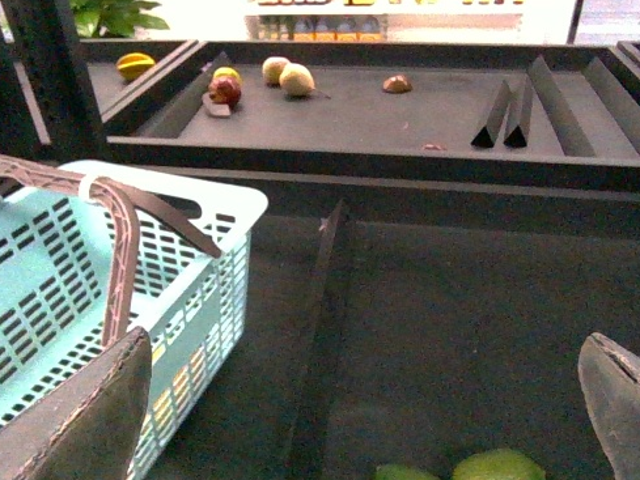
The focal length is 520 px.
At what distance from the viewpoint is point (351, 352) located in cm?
63.3

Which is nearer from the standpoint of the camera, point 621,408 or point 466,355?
point 621,408

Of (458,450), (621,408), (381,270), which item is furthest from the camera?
(381,270)

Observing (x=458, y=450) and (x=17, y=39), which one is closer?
(x=458, y=450)

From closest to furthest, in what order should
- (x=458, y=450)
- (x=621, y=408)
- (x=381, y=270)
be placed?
(x=621, y=408)
(x=458, y=450)
(x=381, y=270)

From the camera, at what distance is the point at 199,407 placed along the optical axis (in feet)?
1.818

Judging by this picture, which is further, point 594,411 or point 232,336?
point 232,336

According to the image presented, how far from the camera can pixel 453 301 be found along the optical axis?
717 millimetres

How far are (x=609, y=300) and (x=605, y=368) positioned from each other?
0.717 meters

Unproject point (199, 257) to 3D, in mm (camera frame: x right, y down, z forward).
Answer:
(-104, 15, 450)

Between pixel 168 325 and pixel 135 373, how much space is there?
0.356 metres

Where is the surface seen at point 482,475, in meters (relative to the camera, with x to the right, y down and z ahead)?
(0.140, 0.203, 0.449)

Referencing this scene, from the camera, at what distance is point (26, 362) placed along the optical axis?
1.897 ft

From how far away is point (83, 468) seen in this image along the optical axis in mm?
77

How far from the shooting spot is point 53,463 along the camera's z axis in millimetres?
69

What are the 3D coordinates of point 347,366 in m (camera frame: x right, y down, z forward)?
(0.032, 0.149, 0.615)

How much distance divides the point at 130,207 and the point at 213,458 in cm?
27.3

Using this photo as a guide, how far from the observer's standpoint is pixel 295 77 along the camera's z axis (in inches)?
43.58

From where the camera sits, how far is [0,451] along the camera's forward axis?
0.067 meters

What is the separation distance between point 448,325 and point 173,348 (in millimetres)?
368

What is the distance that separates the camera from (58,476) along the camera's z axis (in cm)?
7.1

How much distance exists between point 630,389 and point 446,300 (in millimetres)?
650

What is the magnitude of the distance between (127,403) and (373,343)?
57.5cm
